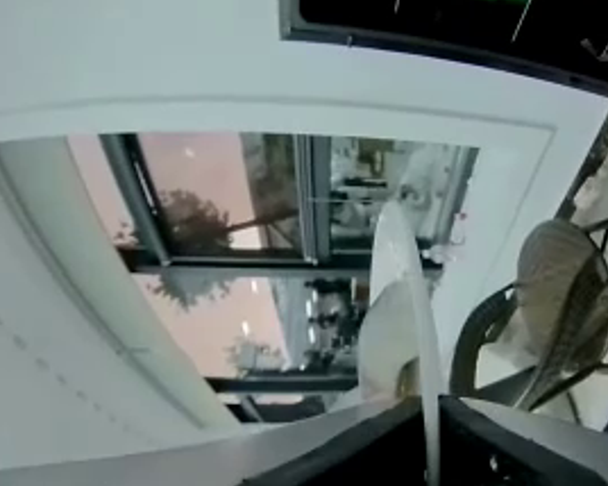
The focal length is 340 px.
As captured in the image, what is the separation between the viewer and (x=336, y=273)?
1.786m

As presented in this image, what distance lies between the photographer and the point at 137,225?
5.645 ft

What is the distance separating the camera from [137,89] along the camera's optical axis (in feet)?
3.096

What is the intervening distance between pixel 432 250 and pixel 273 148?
0.800 meters

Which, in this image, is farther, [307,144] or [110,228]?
[110,228]

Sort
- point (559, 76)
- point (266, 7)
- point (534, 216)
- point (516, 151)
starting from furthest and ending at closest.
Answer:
1. point (534, 216)
2. point (516, 151)
3. point (266, 7)
4. point (559, 76)

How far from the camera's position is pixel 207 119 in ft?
3.213

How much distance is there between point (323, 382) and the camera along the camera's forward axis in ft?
9.721

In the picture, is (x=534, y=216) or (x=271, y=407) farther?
(x=271, y=407)

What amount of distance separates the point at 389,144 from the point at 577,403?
1335 mm

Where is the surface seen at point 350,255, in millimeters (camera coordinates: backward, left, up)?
(-1795, -237, -66)

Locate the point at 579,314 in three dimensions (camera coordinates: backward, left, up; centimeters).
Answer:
(-47.1, -47.7, -13.7)

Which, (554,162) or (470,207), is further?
(470,207)

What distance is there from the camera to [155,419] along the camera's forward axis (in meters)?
3.190

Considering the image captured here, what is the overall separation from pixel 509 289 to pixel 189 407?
3281 mm

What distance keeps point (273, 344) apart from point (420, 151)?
1729mm

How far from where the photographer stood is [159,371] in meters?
2.754

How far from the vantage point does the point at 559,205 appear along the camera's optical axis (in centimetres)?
103.8

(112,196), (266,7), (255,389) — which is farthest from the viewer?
(255,389)

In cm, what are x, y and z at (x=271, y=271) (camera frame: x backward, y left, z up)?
(-179.7, 16.7, -14.2)

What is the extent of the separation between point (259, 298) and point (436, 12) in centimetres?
183.0

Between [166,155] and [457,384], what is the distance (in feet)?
4.603

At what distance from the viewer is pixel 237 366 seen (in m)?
2.784
